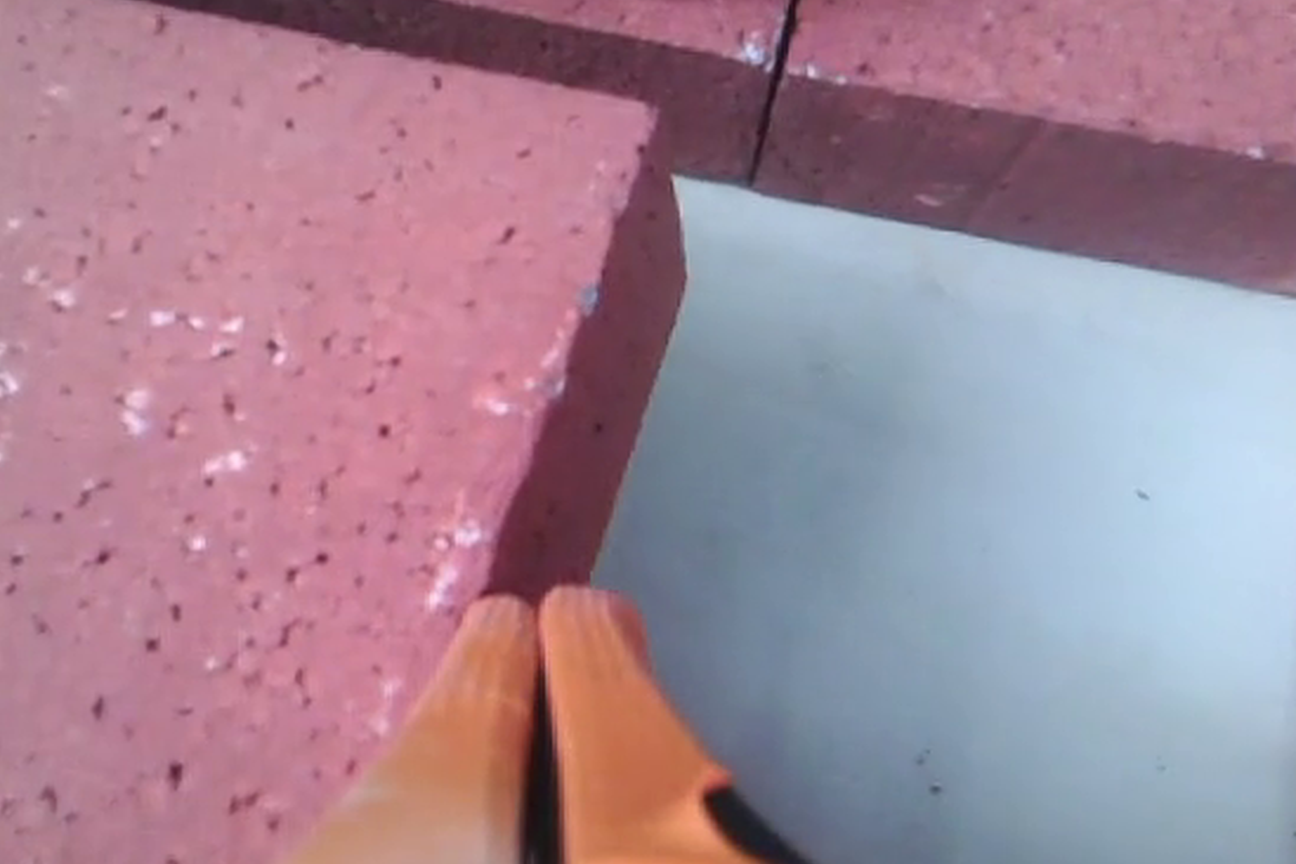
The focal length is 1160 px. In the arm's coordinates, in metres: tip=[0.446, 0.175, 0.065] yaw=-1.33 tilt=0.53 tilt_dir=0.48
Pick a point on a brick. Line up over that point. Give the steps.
Brick: pixel (105, 319)
Going straight down, the gripper lands at: (600, 627)
Gap right in the picture: about -0.052 m
Gap up in the picture: about 0.039 m
Picture right, in the arm's axes = (cos(yaw), sin(yaw)) = (cos(-1.33), sin(-1.33)) = (0.238, -0.971)
Picture up, in the arm's axes = (-sin(yaw), cos(yaw)) = (0.971, 0.238)
Move = gap right * picture right + gap up * picture up = -0.052 * (0.238, -0.971) + 0.039 * (0.971, 0.238) = (0.025, 0.060) m
Goal = tip + move = (0.446, 0.175) + (0.025, 0.060) = (0.471, 0.235) m
Length of the move = sqrt(0.025^2 + 0.060^2) = 0.065 m
Lined up before moving (within 0.02 m)? 0.065 >= 0.02, so no
